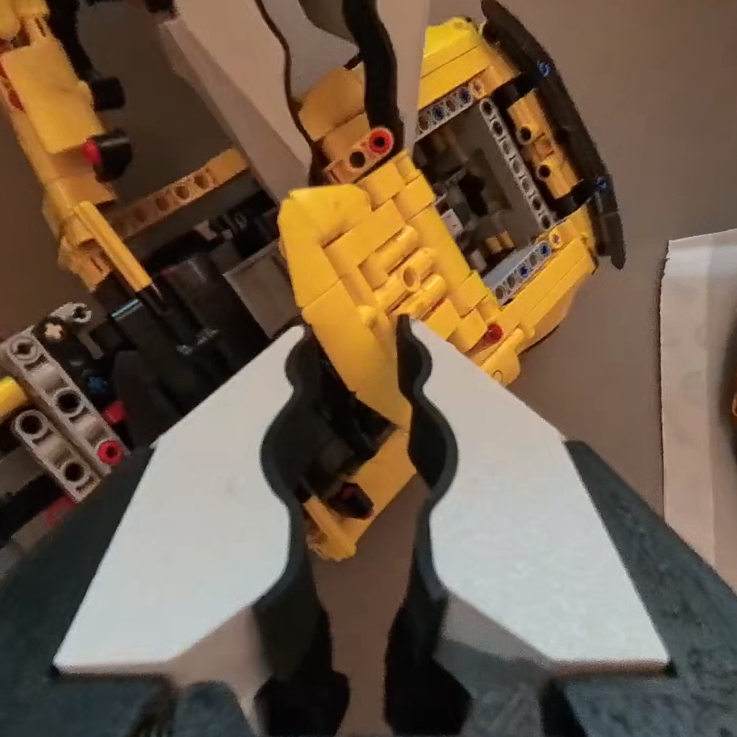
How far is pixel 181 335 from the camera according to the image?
0.152 metres

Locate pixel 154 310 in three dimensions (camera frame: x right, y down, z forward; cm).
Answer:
(-5.5, -1.4, 15.0)

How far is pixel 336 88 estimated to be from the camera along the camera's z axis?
6.91 inches

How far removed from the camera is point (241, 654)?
67 millimetres

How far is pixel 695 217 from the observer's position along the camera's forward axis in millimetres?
328

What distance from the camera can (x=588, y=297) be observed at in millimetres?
302

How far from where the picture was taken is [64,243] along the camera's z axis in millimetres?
152

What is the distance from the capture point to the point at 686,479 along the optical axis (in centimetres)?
31.5

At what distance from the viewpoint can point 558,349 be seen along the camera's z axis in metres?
0.295

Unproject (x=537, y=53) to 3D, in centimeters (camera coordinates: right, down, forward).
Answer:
(5.9, -11.0, 20.8)

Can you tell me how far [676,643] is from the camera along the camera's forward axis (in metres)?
0.064

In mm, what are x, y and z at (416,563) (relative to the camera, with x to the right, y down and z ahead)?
(6, 26, 74)
